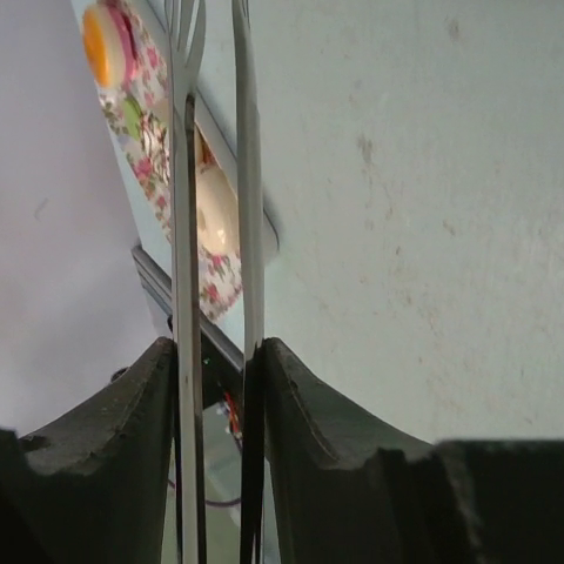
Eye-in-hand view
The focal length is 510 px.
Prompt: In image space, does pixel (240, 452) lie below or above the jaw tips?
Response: below

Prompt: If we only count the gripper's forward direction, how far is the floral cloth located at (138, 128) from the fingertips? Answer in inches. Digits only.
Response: 14.6

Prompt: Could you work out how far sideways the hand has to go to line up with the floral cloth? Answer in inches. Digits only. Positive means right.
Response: -3.3

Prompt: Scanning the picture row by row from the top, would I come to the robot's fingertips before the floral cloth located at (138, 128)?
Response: no

